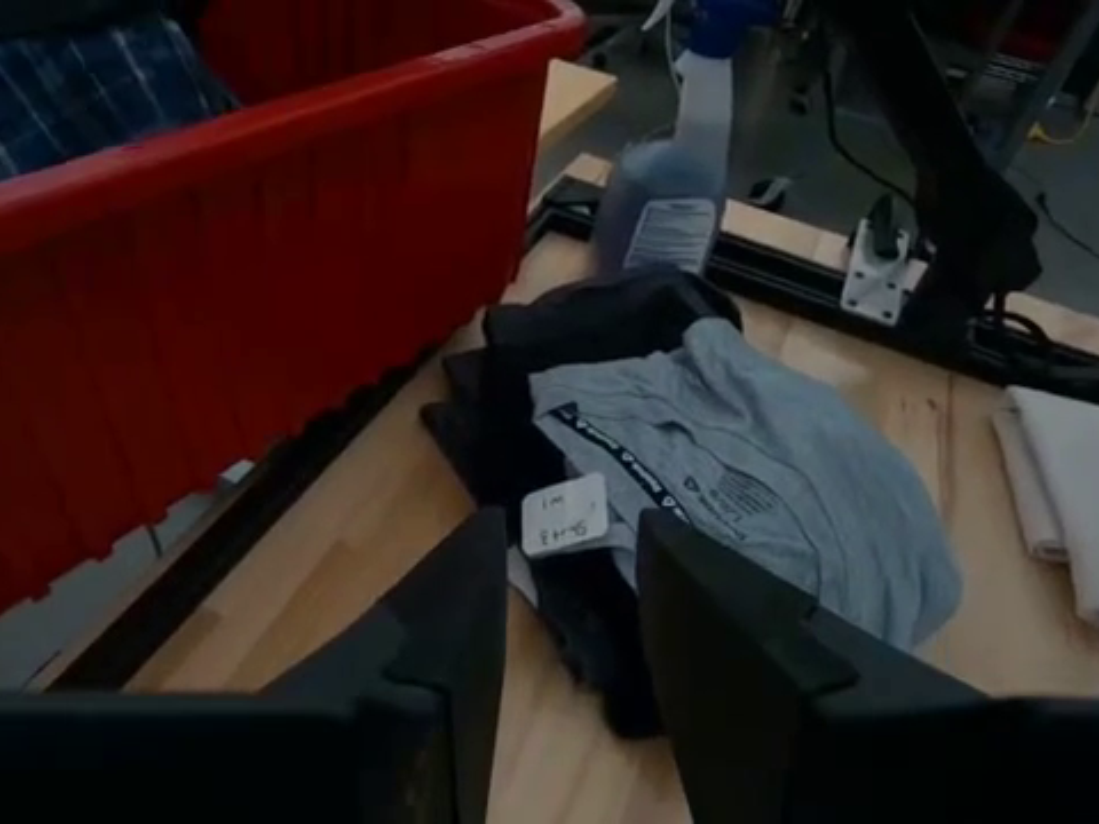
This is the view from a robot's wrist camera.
The real-world width of the white label at (564, 511) is close to 5 centimetres.
